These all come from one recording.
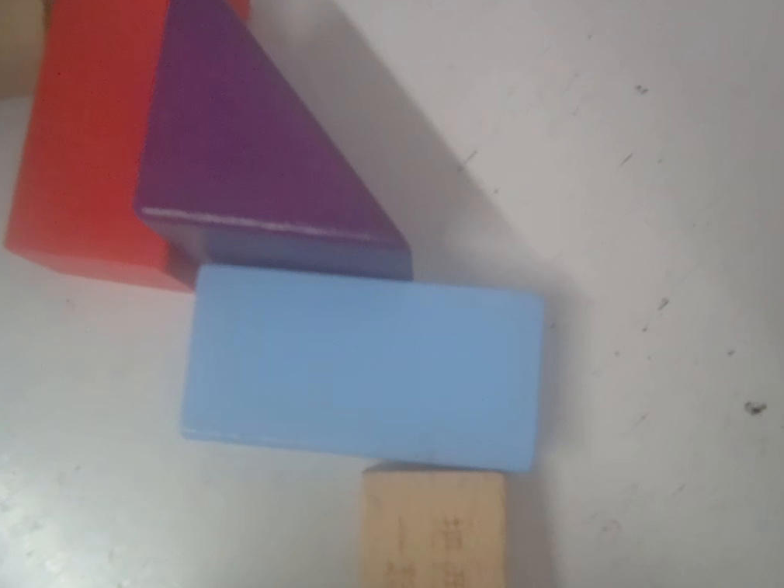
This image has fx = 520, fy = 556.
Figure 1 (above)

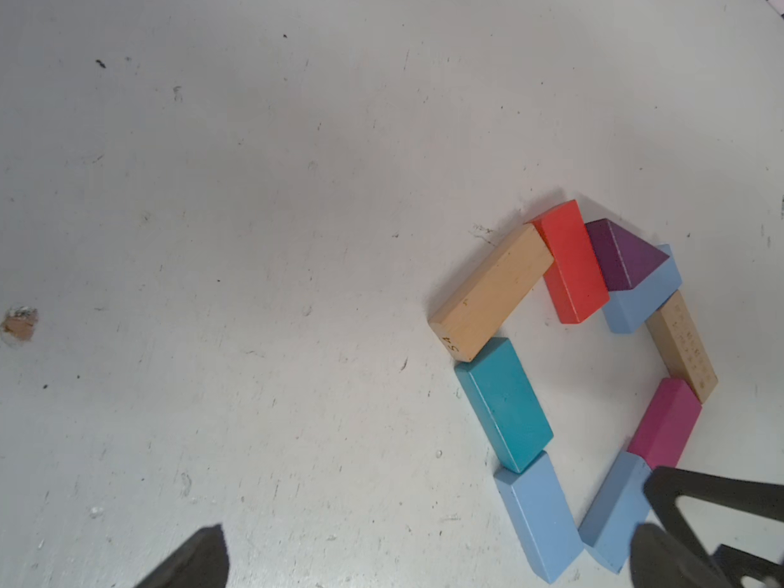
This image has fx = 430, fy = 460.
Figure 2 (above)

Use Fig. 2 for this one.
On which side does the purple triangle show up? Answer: Right
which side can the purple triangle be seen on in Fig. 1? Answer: Left
